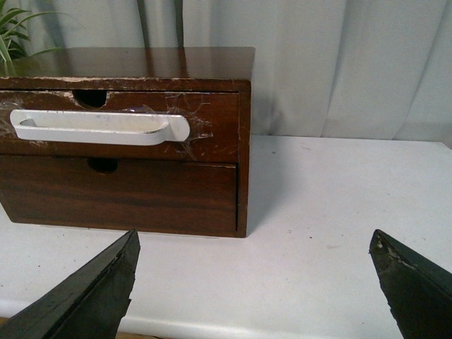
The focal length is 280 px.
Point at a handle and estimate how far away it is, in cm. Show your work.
Position in the image: (66, 126)
Endpoints: (12, 124), (189, 131)
Apparent span = sqrt((189 - 12)^2 + (131 - 124)^2) = 177 px
Actual span: about 19.9 cm
Distance from the camera = focal length * actual span / apparent span = 280 * 19.9 / 177 = 31.5 cm
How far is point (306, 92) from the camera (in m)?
0.601
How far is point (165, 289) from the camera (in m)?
0.319
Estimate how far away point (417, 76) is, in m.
0.558
